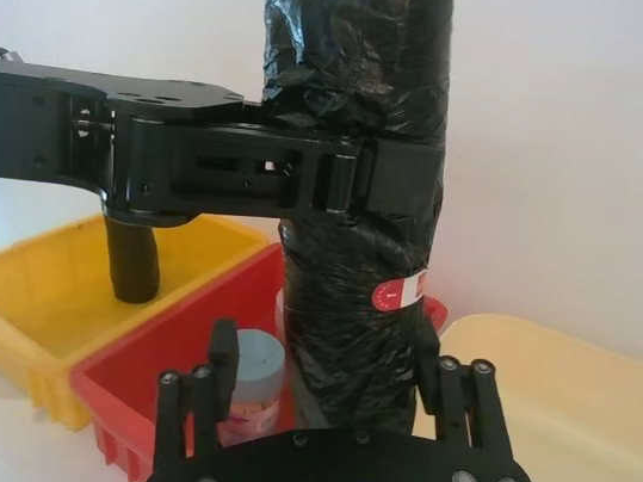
Is the surface at 580,127 nearer the camera than the surface at 148,275 is?
a) Yes b) No
Answer: a
Which is the closer of the two, the surface at 538,16 or the surface at 112,247?
a) the surface at 538,16 b) the surface at 112,247
Answer: a
I want to know how far the surface at 569,155 is from the camera.
a) 38.9 cm b) 84.8 cm
Answer: a
Find out if the surface at 153,187 is farther than 20 cm from the camera
a) No b) Yes
Answer: a
What distance is the surface at 400,291 from the camera at?
a) 14.6 cm b) 8.2 cm c) 4.6 cm
Answer: a
Say how far the surface at 580,127 is from the surface at 400,291.
a) 4.0 cm b) 7.9 cm c) 31.3 cm d) 15.7 cm
Answer: c
